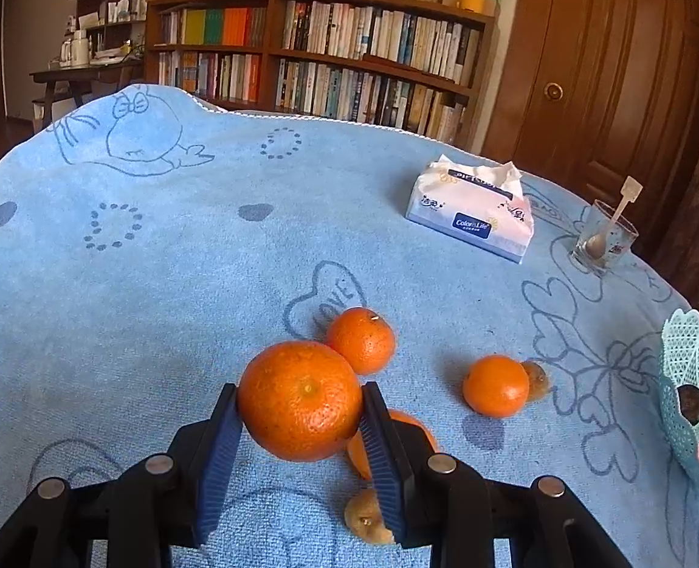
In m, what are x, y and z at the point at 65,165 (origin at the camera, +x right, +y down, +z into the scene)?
(-0.261, -0.116, 0.263)

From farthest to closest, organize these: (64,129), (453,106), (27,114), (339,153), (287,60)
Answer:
(27,114), (287,60), (453,106), (339,153), (64,129)

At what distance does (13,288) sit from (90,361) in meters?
0.081

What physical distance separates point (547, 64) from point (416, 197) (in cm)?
119.8

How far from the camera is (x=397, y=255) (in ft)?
1.022

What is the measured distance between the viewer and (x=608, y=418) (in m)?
0.221

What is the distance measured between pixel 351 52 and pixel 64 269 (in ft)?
4.292

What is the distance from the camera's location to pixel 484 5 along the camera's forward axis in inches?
34.98

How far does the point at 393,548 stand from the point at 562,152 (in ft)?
4.747

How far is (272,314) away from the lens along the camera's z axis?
0.766ft

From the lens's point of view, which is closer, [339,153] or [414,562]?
[414,562]

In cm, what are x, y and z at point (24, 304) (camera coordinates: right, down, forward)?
(-20.2, 1.1, 16.8)

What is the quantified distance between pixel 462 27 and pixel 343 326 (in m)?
1.229

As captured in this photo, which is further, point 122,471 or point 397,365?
point 397,365

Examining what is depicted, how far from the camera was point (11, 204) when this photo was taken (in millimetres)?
192

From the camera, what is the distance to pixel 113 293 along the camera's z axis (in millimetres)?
210

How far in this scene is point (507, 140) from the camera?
1270 millimetres

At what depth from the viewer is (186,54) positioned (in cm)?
144.8

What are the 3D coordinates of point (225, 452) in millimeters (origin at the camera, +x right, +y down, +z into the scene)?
(-31, 43, 85)

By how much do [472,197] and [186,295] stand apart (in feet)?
0.885

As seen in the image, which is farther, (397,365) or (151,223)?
(151,223)

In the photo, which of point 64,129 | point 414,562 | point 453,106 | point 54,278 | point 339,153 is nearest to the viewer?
point 414,562

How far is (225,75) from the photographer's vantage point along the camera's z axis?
1.434 m
